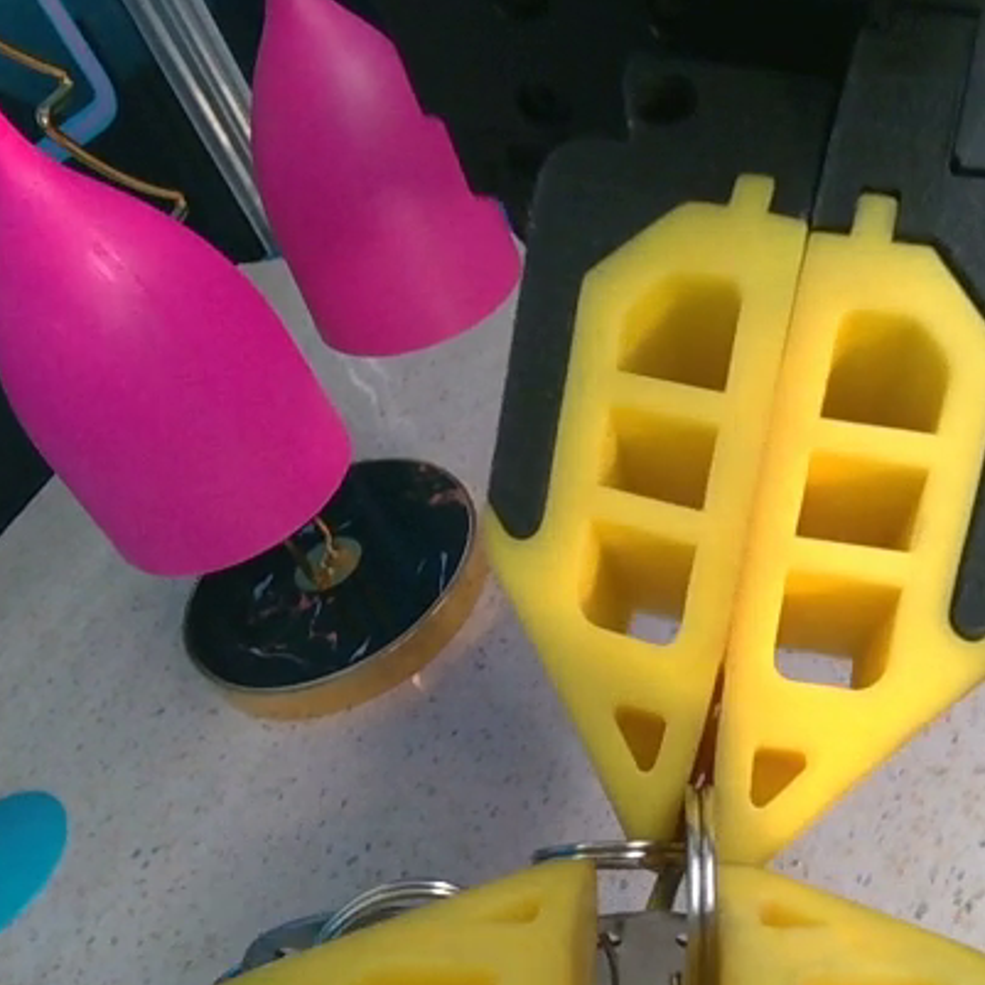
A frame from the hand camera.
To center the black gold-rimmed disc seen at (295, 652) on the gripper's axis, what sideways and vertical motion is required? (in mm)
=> left by 162 / down by 161
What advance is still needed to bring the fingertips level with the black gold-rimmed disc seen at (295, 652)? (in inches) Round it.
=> 12
